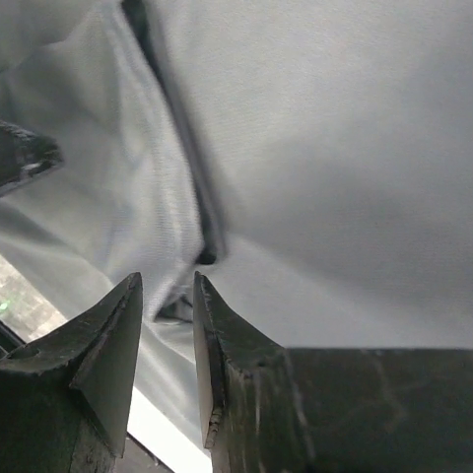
How far is the grey cloth at [335, 112] in front of your fingers, counting only the direction they point? Answer in a sentence.
I'd say 3.5 centimeters.

Compared with the jaws, is the grey cloth at [335, 112] on the left or the right? Tell me briefly.
Right!

